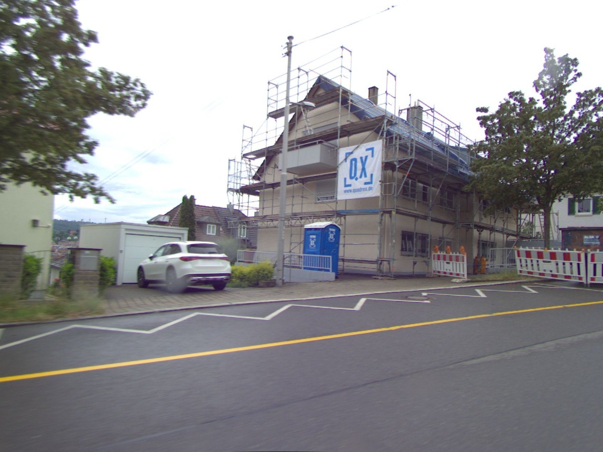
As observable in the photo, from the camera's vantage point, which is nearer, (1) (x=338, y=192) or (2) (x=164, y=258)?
(2) (x=164, y=258)

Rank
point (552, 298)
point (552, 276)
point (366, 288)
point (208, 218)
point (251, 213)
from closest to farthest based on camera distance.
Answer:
point (552, 298), point (366, 288), point (552, 276), point (251, 213), point (208, 218)

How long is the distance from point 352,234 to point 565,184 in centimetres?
880

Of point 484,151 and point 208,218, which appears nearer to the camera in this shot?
point 484,151

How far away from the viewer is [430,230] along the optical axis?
21.6 m

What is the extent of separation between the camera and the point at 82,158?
8099 mm

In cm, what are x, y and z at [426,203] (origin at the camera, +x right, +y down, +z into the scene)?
(695, -121, 2122)

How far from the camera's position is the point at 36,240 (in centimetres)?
1262

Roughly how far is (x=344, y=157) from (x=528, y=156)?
24.0 ft

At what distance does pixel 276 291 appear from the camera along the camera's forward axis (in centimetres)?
1078

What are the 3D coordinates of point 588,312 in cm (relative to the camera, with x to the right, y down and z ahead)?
(536, 156, 724)

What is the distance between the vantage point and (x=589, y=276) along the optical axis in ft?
38.2

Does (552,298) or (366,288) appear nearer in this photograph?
(552,298)

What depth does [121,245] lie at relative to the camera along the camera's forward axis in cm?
1478

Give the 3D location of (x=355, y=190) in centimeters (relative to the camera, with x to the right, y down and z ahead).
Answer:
(247, -158, 1716)

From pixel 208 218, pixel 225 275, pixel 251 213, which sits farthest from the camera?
pixel 208 218

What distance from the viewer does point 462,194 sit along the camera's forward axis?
23211 millimetres

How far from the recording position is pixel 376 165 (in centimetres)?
1645

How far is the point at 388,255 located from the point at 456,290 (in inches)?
328

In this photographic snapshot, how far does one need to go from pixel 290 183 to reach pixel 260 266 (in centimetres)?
968

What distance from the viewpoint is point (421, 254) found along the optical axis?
2090 centimetres

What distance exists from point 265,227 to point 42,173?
16485mm

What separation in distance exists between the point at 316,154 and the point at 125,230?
9635 mm
